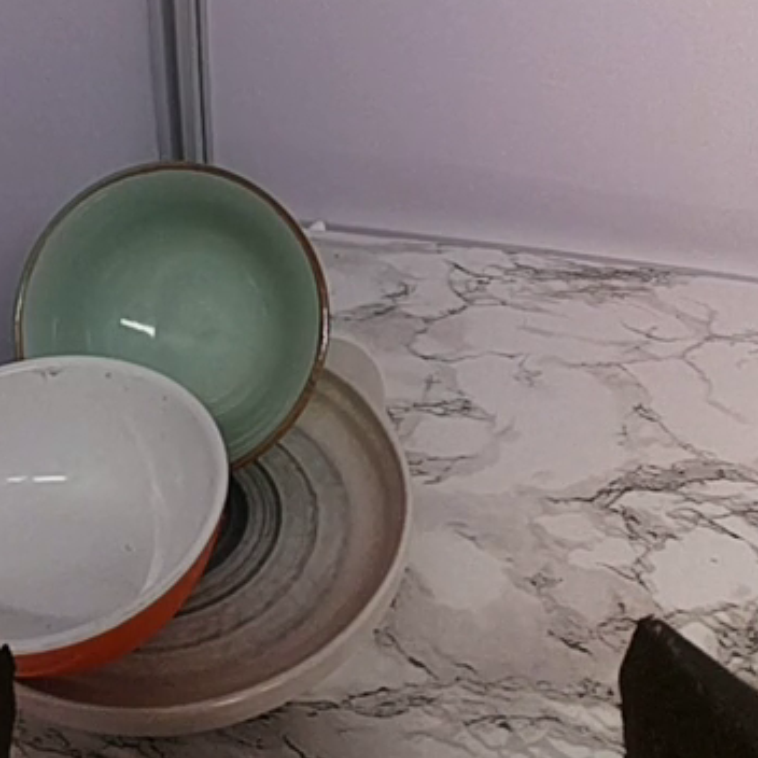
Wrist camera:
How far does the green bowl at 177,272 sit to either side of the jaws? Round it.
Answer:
5 centimetres to the left
